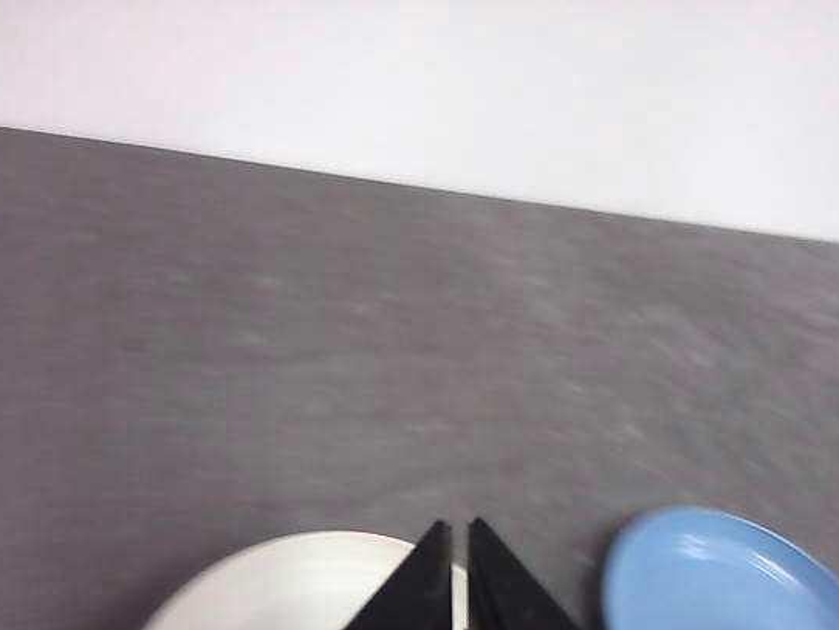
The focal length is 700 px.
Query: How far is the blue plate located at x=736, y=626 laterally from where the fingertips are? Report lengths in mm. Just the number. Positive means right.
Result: 172
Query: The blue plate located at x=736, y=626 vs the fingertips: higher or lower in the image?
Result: lower
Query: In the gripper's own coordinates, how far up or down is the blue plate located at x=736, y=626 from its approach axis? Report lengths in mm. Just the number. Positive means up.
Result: -234
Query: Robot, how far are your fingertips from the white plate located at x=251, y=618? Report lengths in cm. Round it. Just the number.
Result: 27
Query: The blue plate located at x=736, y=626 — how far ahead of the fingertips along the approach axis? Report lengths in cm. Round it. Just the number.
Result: 26
